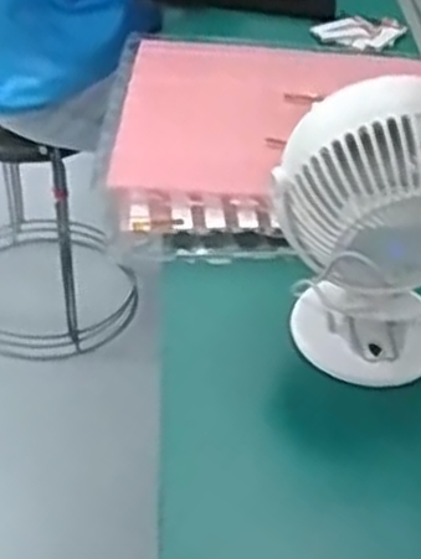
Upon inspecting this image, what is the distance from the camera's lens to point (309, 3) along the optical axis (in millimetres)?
1131

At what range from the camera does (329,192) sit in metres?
0.592

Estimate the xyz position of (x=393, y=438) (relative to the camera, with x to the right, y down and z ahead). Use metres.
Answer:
(0.132, 0.115, 0.634)

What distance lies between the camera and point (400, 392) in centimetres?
65.1

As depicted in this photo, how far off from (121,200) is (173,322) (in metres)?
0.142

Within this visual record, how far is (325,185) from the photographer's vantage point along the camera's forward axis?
1.939 feet

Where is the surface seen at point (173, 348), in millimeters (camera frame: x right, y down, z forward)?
(-28, 52, 663)

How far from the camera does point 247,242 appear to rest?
2.499 ft

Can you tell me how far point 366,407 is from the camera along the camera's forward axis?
64.7 cm

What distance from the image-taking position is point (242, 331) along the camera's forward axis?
2.255 ft

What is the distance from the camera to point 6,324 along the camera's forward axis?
6.203 ft

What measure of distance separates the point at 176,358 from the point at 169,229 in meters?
0.142

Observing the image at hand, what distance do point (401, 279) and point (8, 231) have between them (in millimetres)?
1354

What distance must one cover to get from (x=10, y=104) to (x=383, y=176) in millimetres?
782

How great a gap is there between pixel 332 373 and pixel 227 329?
0.088 m

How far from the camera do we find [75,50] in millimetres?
1166

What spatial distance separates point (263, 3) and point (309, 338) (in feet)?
1.977

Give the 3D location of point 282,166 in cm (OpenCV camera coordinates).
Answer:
(4.9, -7.6, 60.3)
